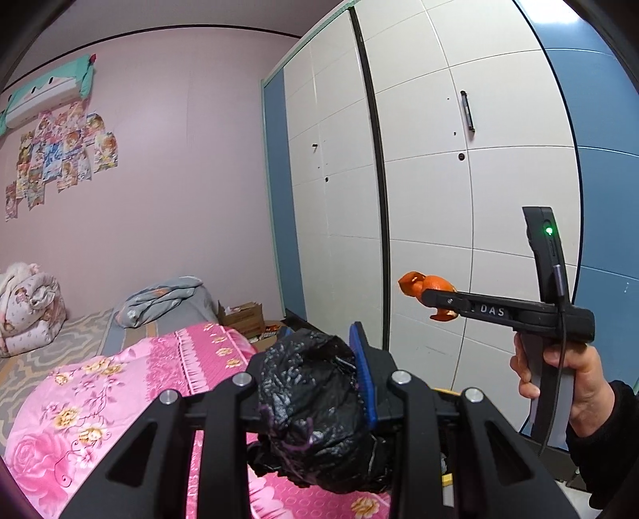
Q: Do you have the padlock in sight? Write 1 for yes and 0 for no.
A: 0
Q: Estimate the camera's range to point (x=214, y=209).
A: Approximately 1.64 metres.
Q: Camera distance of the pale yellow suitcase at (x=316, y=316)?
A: No pale yellow suitcase in view, so I can't say.
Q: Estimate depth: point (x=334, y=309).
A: Approximately 1.42 metres.
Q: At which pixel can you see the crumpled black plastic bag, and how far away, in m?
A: (x=316, y=415), 0.07 metres
